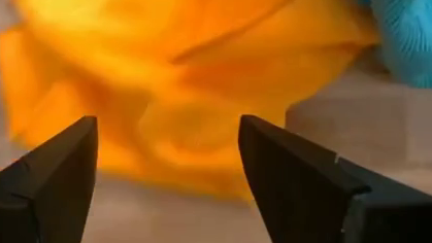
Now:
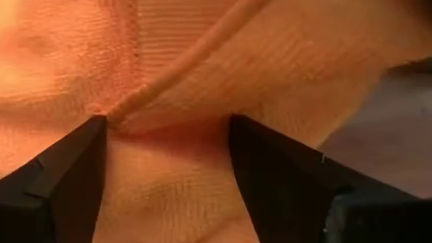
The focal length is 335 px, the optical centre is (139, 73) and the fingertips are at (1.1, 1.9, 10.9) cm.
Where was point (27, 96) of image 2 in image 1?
[125, 39]
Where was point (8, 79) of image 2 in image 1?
[115, 27]
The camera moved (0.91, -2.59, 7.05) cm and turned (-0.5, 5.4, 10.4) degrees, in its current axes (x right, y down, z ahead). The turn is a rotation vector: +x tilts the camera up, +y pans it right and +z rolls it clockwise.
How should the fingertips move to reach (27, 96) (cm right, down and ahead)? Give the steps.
Match in image 1: (125, 39)
Lens distortion: small
Without the rotation = (125, 39) rotated by (0.5, -5.4, -10.4) degrees = (87, 42)
Disparity in x = 87 - 27 = 60 px
Pixels from centre = 87 - 139 = -52 px
Depth = (focal length * move right - pixels from centre * move ahead) / disparity = (335 * 0.91 - (-52) * 7.05) / 60 = (304.85 - (-366.6)) / 60 = 671.45 / 60 = 11.2 cm
Right of the camera = (x - centre x) * depth / focal length = (27 - 139) * 11.2 / 335 = -3.7 cm
Down from the camera = (y - centre y) * depth / focal length = (96 - 73) * 11.2 / 335 = 0.8 cm
Offset = (right, down, depth) - fingertips = (-3.7, 0.8, 11.2) - (1.1, 1.9, 10.9) = (-4.8, -1.1, 0.3) cm
Between the fingers? maybe
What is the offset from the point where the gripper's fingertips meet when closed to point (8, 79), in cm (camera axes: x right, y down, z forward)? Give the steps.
Match in image 1: (115, 27)
Lens distortion: small
Without the rotation = (115, 27) rotated by (0.5, -5.4, -10.4) degrees = (75, 31)
Disparity in x = 75 - 8 = 67 px
Pixels from centre = 75 - 139 = -64 px
Depth = (focal length * move right - pixels from centre * move ahead) / disparity = (335 * 0.91 - (-64) * 7.05) / 67 = (304.85 - (-451.2)) / 67 = 756.05 / 67 = 11.3 cm
Right of the camera = (x - centre x) * depth / focal length = (8 - 139) * 11.3 / 335 = -4.4 cm
Down from the camera = (y - centre y) * depth / focal length = (79 - 73) * 11.3 / 335 = 0.2 cm
Offset = (right, down, depth) - fingertips = (-4.4, 0.2, 11.3) - (1.1, 1.9, 10.9) = (-5.5, -1.7, 0.4) cm
Between the fingers? no
